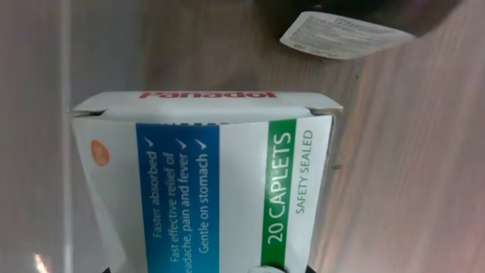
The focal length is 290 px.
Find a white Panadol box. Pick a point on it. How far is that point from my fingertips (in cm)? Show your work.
Where the fingertips would meet: at (208, 261), depth ≈ 9.5 cm
White Panadol box: at (203, 160), depth ≈ 5.5 cm
Ahead = object depth − fingertip depth = 5.5 − 9.5 = -4.0 cm
Right of the fingertips ≈ 0.0 cm
Down from the fingertips ≈ -3.4 cm
Straight-line distance = √(ahead² + right² + down²) = √((-4.0)² + 0.0² + (-3.4)²) = 5.2 cm
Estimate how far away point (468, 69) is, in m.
0.14
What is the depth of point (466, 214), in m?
0.16
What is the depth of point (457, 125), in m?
0.15
